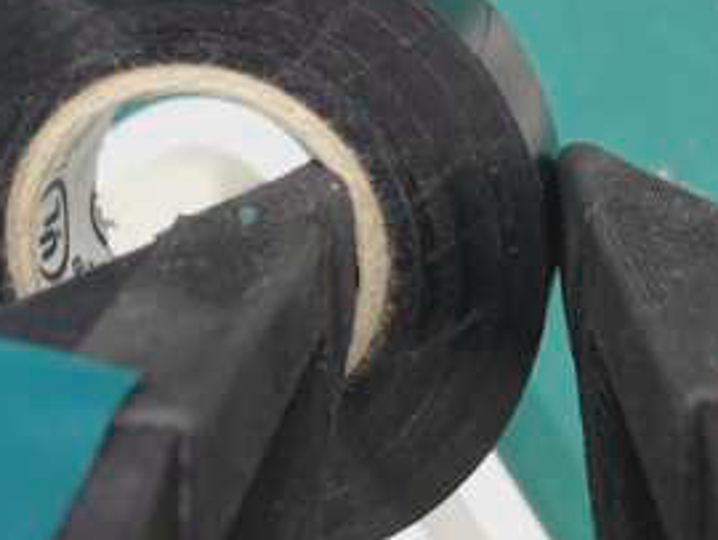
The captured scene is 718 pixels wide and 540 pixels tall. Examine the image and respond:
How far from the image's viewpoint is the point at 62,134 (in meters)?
0.157

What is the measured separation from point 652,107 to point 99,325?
27.7 centimetres

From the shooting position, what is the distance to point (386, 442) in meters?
0.162

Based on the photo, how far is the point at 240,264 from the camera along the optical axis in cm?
11.6

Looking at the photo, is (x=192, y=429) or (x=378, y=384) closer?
(x=192, y=429)

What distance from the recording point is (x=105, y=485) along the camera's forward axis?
81mm

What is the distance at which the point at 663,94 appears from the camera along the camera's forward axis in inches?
14.29

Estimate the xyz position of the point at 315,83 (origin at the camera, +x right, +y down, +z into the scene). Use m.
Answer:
(-0.004, -0.017, 0.152)

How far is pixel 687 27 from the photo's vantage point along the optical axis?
35.9cm

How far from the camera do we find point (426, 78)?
0.151 meters

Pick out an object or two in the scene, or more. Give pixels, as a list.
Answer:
- black tape (203,168)

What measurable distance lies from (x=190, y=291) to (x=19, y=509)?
0.033 meters

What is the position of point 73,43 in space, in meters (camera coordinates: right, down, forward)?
(-0.026, -0.021, 0.155)

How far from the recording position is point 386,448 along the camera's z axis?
162 millimetres

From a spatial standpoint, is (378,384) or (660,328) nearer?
(660,328)

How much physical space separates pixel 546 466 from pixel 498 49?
24.2 centimetres
